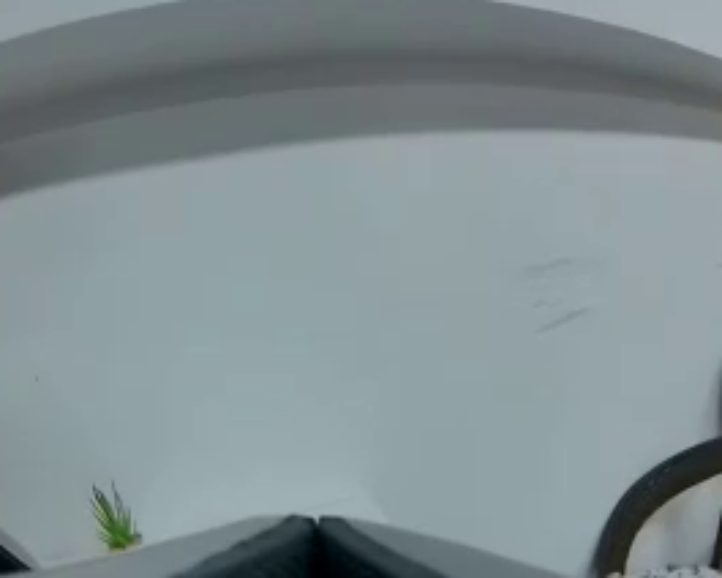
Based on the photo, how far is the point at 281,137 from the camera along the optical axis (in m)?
0.634

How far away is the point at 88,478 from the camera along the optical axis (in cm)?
50.5

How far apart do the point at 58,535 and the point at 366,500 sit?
503mm

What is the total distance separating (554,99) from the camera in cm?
80.7

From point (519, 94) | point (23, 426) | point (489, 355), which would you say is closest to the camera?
point (23, 426)

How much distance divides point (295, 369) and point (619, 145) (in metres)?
0.863

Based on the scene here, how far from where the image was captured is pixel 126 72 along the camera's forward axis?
54.8 cm

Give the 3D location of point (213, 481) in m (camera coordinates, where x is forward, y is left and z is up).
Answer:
(0.559, 0.220, -0.292)

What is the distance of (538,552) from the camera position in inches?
28.05

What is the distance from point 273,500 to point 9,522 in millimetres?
439

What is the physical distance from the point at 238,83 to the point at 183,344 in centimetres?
43.0

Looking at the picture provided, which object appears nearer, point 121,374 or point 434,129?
point 121,374

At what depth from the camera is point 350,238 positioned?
0.652m

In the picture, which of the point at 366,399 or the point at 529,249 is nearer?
the point at 366,399

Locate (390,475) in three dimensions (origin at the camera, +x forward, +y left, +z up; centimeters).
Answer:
(63.8, -5.3, -30.6)

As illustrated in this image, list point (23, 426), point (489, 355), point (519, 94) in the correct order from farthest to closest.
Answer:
point (519, 94) > point (489, 355) > point (23, 426)

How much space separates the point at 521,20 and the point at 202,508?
3.164 ft

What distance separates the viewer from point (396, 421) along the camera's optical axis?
0.648 m

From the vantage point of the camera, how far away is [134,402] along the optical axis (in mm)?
537

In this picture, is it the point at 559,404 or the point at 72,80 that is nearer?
the point at 72,80

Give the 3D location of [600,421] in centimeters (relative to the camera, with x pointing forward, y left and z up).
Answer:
(77.3, -49.9, -26.5)

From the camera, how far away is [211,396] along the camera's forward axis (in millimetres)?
570

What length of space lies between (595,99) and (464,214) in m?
0.484
